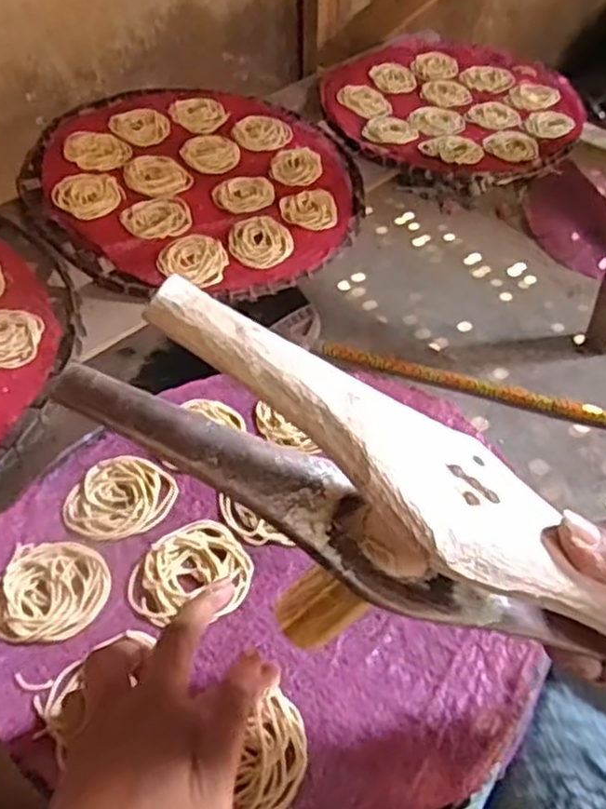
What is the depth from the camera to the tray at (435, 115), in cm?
103.1
